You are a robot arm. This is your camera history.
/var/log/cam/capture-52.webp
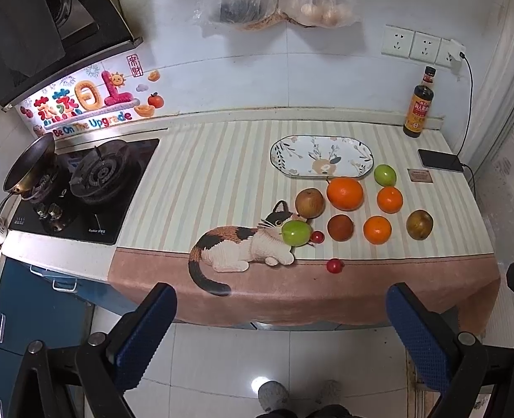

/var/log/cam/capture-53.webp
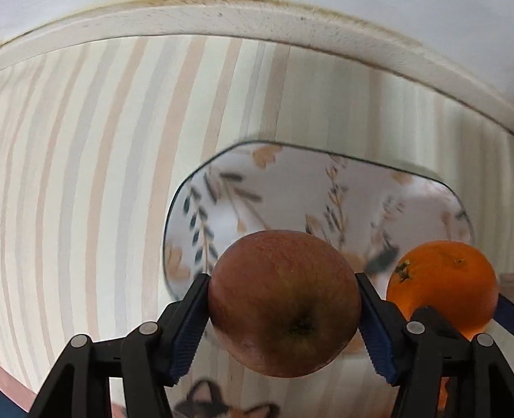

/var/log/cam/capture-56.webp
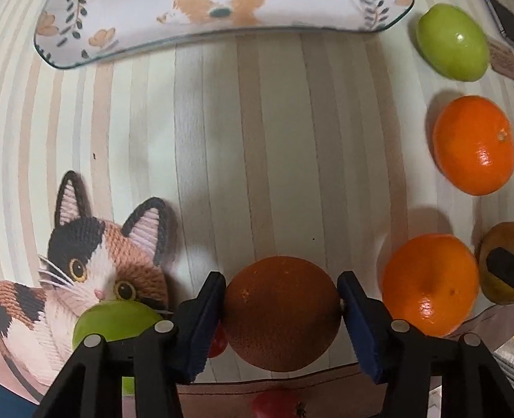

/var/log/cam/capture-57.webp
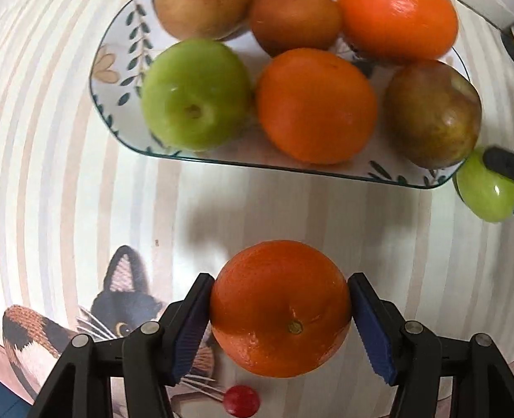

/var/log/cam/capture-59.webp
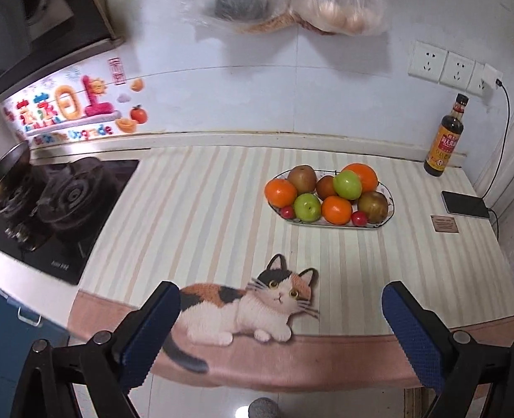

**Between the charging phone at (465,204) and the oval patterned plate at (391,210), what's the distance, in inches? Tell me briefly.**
Just about 10.4 inches.

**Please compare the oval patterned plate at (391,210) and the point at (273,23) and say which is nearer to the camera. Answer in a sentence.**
I'd say the point at (273,23).

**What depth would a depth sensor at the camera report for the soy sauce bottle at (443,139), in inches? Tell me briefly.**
Estimated at 19.9 inches.

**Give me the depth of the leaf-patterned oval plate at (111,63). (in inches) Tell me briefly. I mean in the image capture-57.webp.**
Roughly 5.1 inches.

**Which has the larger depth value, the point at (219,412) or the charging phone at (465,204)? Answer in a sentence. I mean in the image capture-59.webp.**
The point at (219,412) lies farther out.

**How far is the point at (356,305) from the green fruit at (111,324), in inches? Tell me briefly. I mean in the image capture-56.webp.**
Roughly 4.3 inches in a straight line.

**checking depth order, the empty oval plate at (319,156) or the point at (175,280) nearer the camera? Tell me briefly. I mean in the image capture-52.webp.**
Looks like the point at (175,280).

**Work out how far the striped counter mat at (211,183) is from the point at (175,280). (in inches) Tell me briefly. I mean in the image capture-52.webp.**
10.7 inches or so.

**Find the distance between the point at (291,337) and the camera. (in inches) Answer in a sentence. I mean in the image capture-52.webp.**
The point at (291,337) sits about 44.0 inches away.

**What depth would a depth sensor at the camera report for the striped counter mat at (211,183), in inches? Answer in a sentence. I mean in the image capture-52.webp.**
It's roughly 26.4 inches from the lens.

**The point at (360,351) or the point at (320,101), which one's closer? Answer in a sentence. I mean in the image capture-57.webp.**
It's the point at (320,101).

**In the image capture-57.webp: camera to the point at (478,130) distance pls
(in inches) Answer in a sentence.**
The point at (478,130) sits about 3.9 inches away.

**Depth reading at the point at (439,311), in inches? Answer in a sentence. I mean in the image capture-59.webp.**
I'd say 14.2 inches.

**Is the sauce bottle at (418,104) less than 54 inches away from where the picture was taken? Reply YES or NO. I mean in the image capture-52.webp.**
YES

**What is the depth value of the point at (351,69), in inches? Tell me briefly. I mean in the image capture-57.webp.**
Depth: 3.9 inches.

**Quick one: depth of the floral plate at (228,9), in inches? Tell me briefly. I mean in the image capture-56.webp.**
Close to 4.8 inches.

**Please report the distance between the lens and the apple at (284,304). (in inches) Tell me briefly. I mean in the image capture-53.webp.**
3.1 inches from the camera.

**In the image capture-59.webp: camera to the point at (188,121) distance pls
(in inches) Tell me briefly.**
Roughly 26.2 inches.

